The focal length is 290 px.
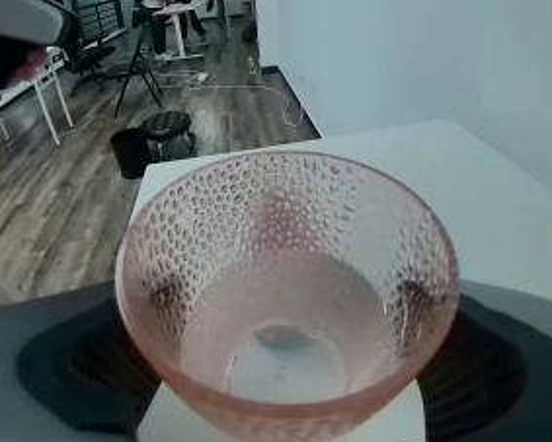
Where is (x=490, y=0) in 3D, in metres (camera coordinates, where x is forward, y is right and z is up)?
(0.377, 0.417, 0.392)

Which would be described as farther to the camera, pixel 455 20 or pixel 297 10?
pixel 297 10

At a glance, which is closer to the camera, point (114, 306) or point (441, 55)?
point (114, 306)

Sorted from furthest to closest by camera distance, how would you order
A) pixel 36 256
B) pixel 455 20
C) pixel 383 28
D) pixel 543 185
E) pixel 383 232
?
1. pixel 36 256
2. pixel 383 28
3. pixel 455 20
4. pixel 543 185
5. pixel 383 232

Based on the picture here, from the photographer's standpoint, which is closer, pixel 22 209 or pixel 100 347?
pixel 100 347

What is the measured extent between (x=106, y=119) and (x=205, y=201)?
3.08 metres

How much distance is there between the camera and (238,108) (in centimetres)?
250.4

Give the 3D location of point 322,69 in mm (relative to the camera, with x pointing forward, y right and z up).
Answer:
(1547, 273, 873)

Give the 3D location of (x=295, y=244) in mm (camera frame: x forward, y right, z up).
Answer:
(103, 7, -8)

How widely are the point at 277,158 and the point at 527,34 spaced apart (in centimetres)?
56.7

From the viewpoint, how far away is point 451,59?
21.50 inches

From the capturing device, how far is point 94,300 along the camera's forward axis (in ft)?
0.21

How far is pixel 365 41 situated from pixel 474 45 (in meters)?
0.58

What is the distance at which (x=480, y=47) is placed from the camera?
17.74 inches

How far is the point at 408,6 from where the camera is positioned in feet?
2.06

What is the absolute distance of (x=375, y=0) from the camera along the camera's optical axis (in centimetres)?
78.6

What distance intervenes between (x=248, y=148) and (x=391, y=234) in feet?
6.57

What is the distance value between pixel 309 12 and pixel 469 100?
1474mm

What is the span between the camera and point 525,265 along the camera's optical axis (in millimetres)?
292

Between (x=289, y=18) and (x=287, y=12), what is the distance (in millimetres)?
72

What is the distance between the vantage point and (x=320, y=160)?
0.304 feet

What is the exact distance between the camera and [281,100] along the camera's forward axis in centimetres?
258.8

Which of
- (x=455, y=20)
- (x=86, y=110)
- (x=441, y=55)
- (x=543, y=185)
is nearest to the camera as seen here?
(x=543, y=185)
